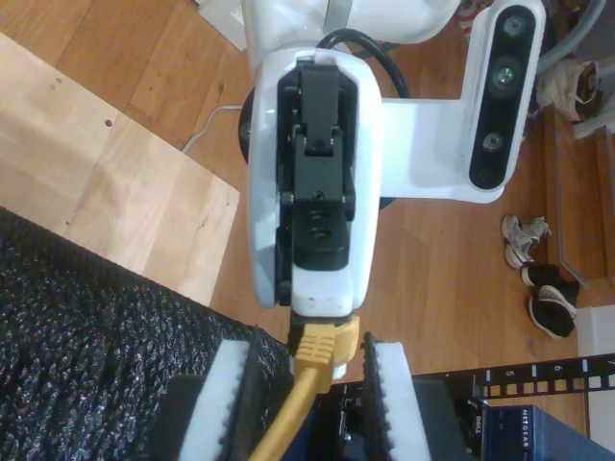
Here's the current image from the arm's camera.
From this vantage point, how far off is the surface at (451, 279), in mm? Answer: 2397
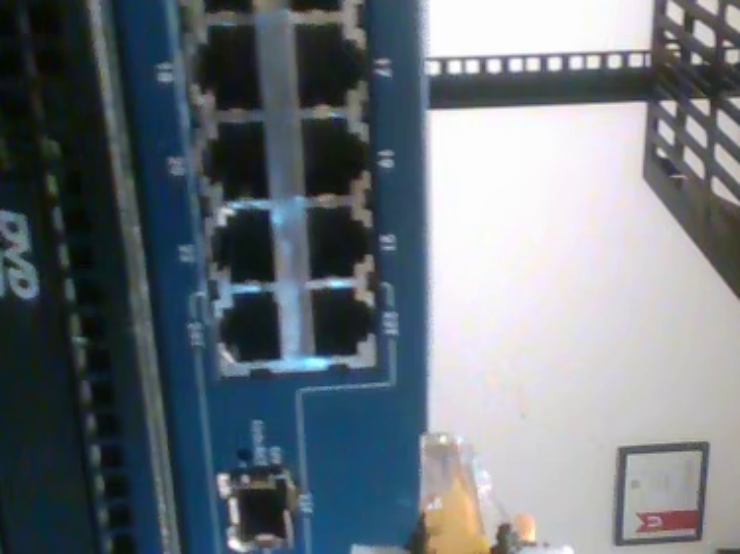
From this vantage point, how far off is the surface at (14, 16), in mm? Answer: 164
